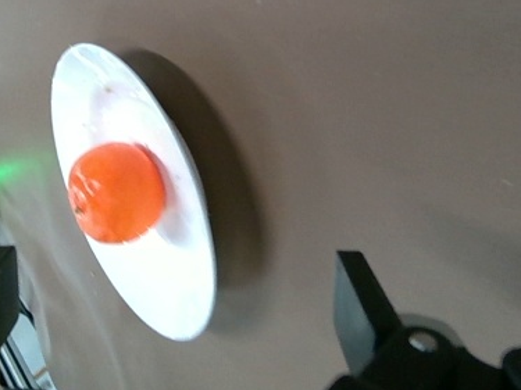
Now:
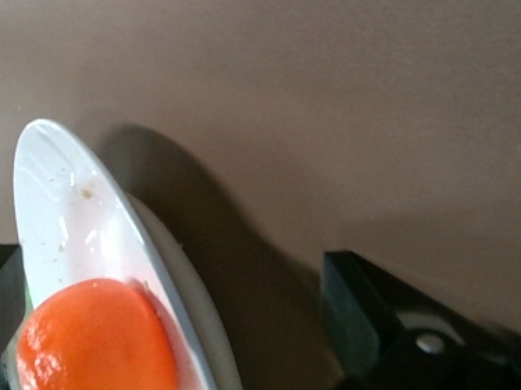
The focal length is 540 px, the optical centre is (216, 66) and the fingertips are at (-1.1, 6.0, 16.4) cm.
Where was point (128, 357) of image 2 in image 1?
[138, 183]
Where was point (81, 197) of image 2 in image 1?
[103, 92]
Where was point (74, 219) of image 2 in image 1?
[96, 106]
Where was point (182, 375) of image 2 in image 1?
[168, 196]
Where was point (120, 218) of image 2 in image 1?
[132, 105]
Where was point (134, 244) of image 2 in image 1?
[140, 121]
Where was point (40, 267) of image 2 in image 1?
[67, 137]
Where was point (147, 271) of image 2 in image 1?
[149, 137]
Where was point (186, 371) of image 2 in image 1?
[171, 193]
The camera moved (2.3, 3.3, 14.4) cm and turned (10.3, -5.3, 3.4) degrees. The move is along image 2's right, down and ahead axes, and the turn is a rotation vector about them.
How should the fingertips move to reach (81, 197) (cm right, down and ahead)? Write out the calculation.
In image 1: (103, 92)
Lens distortion: small
Without the rotation = (103, 92) rotated by (-10.3, 5.3, -3.4) degrees = (157, 195)
Parallax in x = 157 - 81 = 76 px
Pixels from centre = 157 - 216 = -59 px
Depth = (focal length * move right - pixels from centre * move ahead) / parallax = (540 * 2.3 - (-59) * 14.4) / 76 = (1242 - (-849.6)) / 76 = 2091.6 / 76 = 27.5 cm
Right of the camera = (x - centre x) * depth / focal length = (81 - 216) * 27.5 / 540 = -6.9 cm
Down from the camera = (y - centre y) * depth / focal length = (197 - 66) * 27.5 / 540 = 6.7 cm
From the fingertips = (right, down, depth) - fingertips = (-6.9, 6.7, 27.5) - (-1.1, 6.0, 16.4) = (-5.8, 0.7, 11.1) cm
Would closing now pinch that exact spot? no
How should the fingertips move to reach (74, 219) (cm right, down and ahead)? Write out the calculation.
In image 1: (96, 106)
Lens distortion: small
Without the rotation = (96, 106) rotated by (-10.3, 5.3, -3.4) degrees = (150, 210)
Parallax in x = 150 - 74 = 76 px
Pixels from centre = 150 - 216 = -66 px
Depth = (focal length * move right - pixels from centre * move ahead) / parallax = (540 * 2.3 - (-66) * 14.4) / 76 = (1242 - (-950.4)) / 76 = 2192.4 / 76 = 28.8 cm
Right of the camera = (x - centre x) * depth / focal length = (74 - 216) * 28.8 / 540 = -7.6 cm
Down from the camera = (y - centre y) * depth / focal length = (219 - 66) * 28.8 / 540 = 8.2 cm
From the fingertips = (right, down, depth) - fingertips = (-7.6, 8.2, 28.8) - (-1.1, 6.0, 16.4) = (-6.5, 2.2, 12.4) cm
Would closing now pinch that exact spot? no
